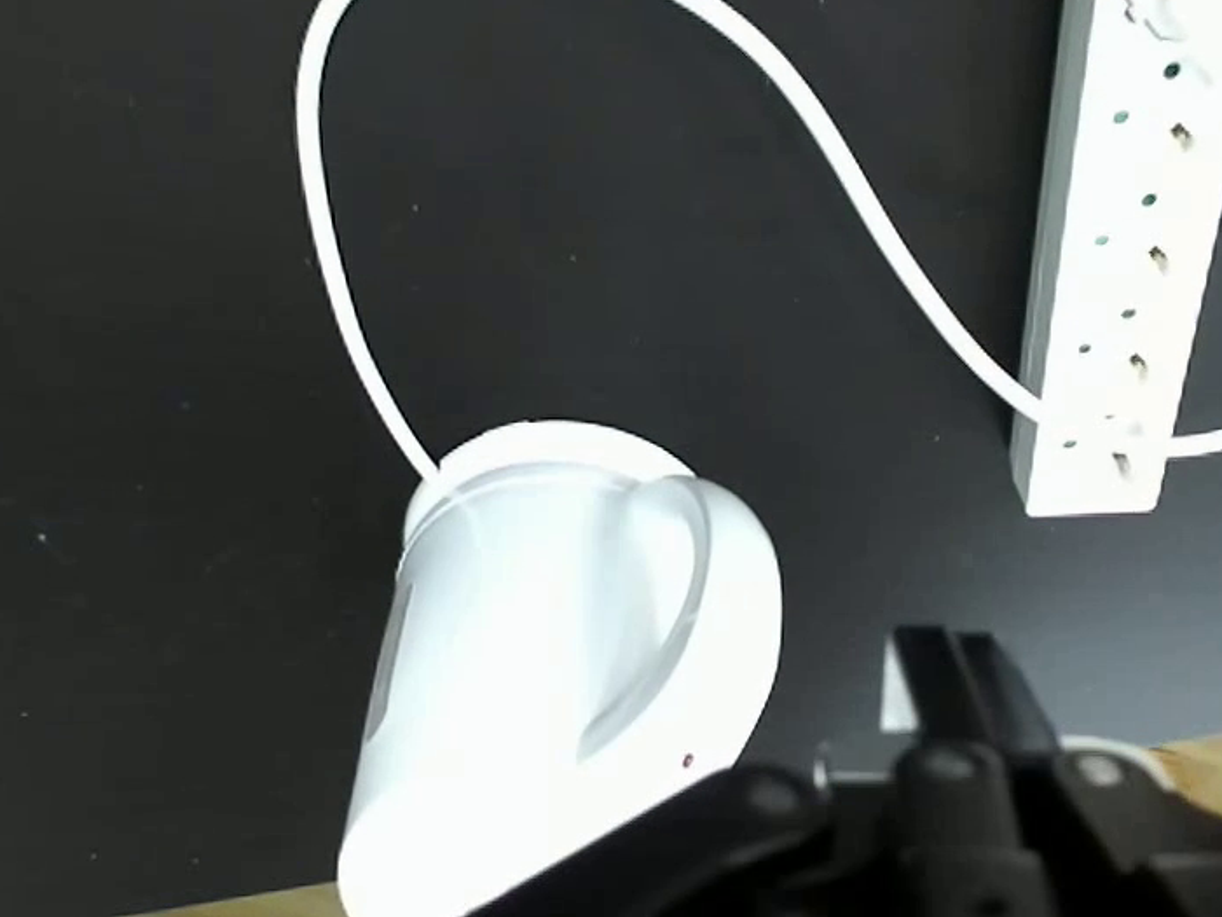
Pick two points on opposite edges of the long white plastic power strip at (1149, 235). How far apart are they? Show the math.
Real size ≈ 5.7 cm
Edges: (1038, 222), (1213, 243)
Size in pixels = √((1213 - 1038)² + (243 - 222)²) = 176 px
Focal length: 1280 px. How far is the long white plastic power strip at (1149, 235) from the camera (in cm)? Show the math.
Distance = focal length × real size / size in pixels = 1280 × 5.7 / 176 = 41.5 cm
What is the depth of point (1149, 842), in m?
0.11
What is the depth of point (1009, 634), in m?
0.58
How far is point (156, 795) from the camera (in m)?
0.65
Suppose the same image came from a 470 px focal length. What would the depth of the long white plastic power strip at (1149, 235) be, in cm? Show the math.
Distance = focal length × real size / size in pixels = 470 × 5.7 / 176 = 15.2 cm
